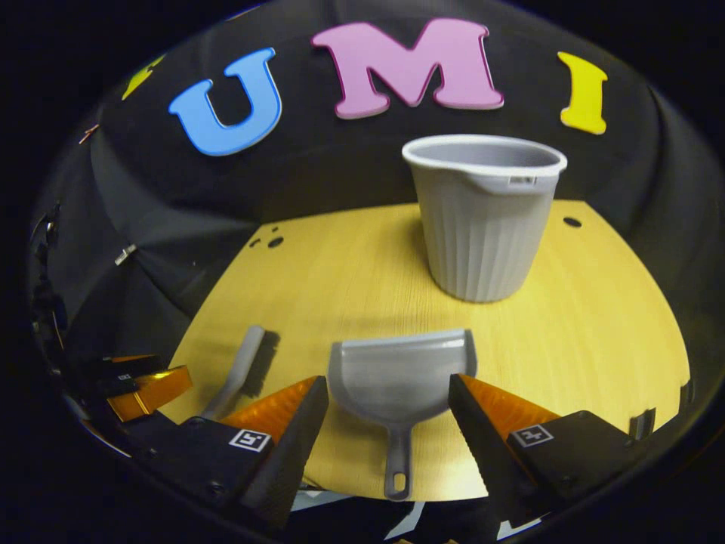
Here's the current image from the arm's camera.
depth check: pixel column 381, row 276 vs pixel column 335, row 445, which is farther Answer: Pixel column 381, row 276.
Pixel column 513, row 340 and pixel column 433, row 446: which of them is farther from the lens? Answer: Pixel column 513, row 340.
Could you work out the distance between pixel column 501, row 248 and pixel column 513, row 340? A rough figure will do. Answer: Approx. 16 centimetres.
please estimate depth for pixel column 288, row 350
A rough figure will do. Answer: Approx. 39 centimetres.
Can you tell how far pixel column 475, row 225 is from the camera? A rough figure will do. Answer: Approx. 26 centimetres.
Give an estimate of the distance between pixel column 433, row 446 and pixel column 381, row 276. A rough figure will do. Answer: Approx. 36 centimetres.
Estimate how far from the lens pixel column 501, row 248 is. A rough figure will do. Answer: Approx. 28 centimetres.
